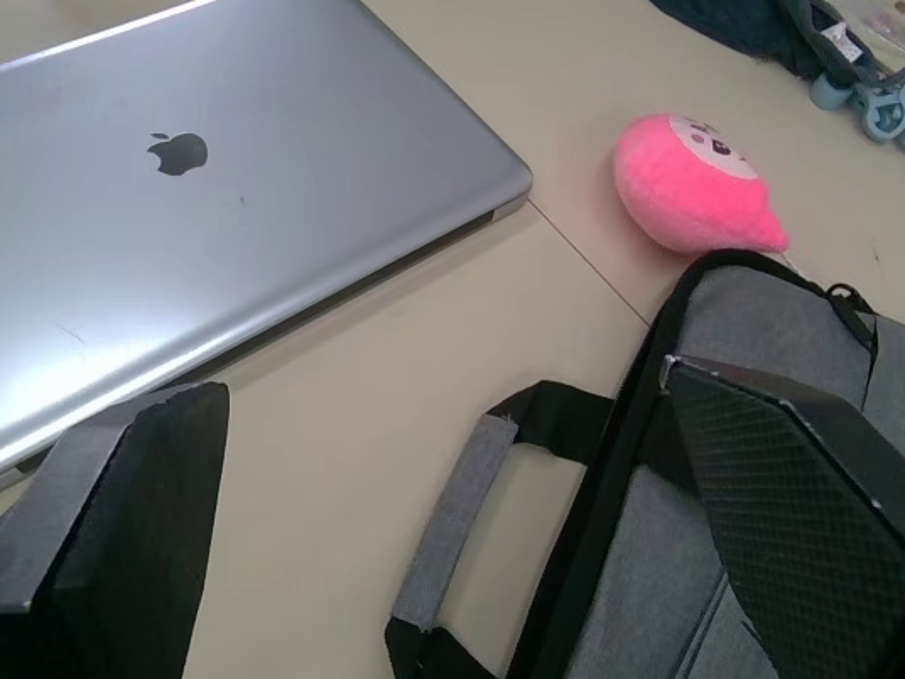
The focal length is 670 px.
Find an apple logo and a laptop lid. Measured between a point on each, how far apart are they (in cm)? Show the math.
Apple logo: at (179, 152), depth ≈ 35.8 cm
Laptop lid: at (73, 220), depth ≈ 32.9 cm
Difference in the image plane ≈ 6.1 cm
Depth difference = 35.8 − 32.9 = 2.9 cm
Straight-line distance = √(difference in the image plane² + depth difference²) = √(6.1² + 2.9²) = 6.8 cm
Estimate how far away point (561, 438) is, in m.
0.32
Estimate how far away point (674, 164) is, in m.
0.35
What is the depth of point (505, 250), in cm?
36.7
